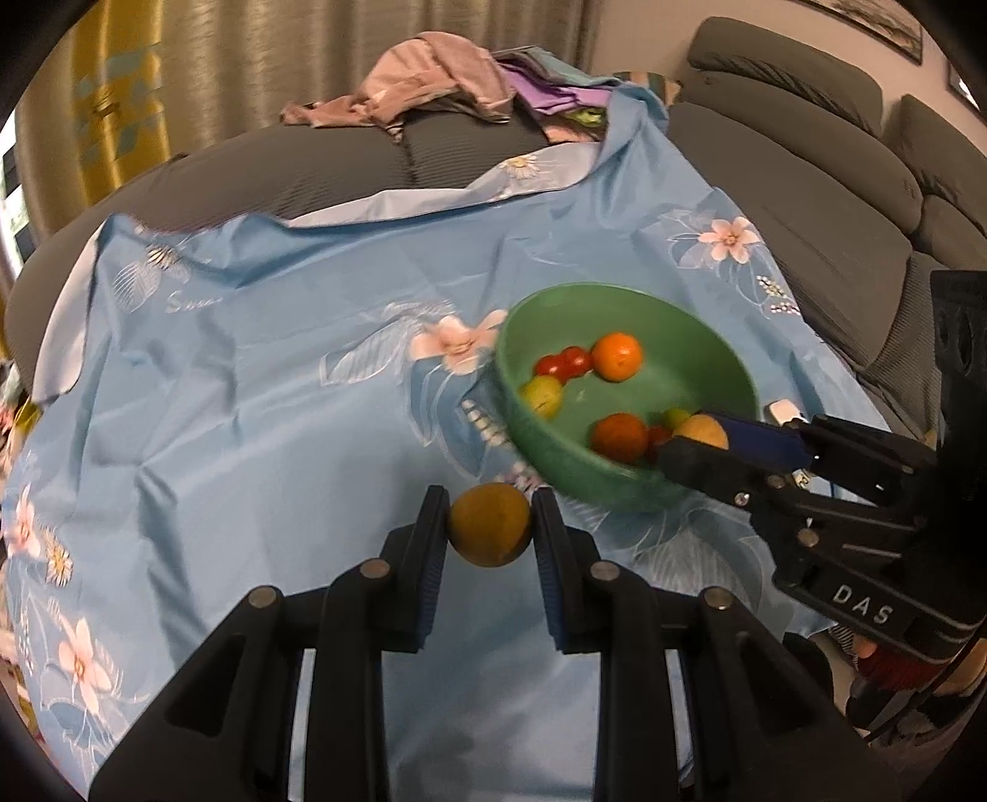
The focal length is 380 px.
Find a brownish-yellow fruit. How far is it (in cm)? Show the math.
Location: (491, 516)
Opposite edges: (449, 526), (528, 524)
Size in the image = sqrt((528 - 449)^2 + (526 - 524)^2) = 79 px
Physical size ≈ 2.3 cm
Distance from the camera = focal length * physical size / size in the image = 380 * 2.3 / 79 = 11.1 cm
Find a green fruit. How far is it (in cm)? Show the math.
Location: (543, 393)
Opposite edges: (532, 379), (558, 411)
Size in the image = sqrt((558 - 532)^2 + (411 - 379)^2) = 41 px
Physical size ≈ 3.2 cm
Distance from the camera = focal length * physical size / size in the image = 380 * 3.2 / 41 = 29.7 cm
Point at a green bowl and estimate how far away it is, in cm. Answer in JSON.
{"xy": [690, 369], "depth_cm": 31.6}
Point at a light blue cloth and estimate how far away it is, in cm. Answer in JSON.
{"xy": [276, 388], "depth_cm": 27.3}
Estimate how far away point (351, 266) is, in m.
0.451
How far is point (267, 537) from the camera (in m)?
0.223
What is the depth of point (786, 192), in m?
0.502
